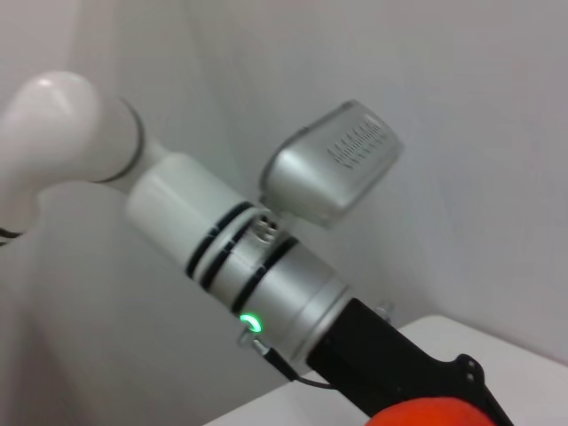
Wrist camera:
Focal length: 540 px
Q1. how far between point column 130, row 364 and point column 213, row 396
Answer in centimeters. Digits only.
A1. 25.7

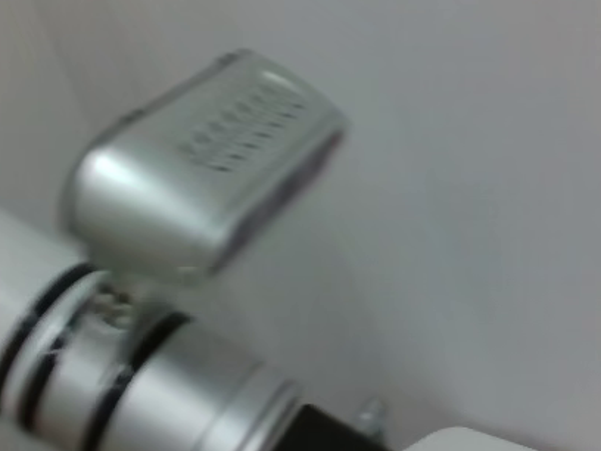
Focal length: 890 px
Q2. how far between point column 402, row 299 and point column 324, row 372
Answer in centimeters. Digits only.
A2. 22.4

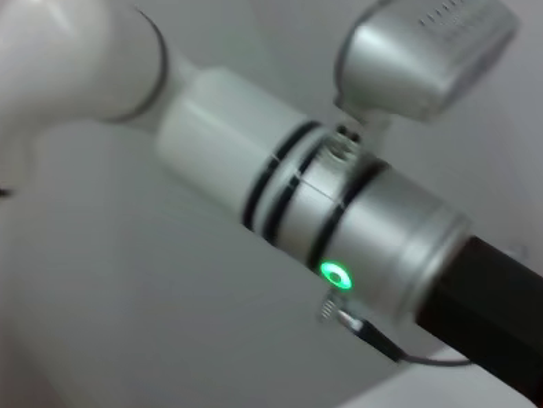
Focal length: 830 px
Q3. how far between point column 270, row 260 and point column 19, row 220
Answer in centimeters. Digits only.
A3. 45.9

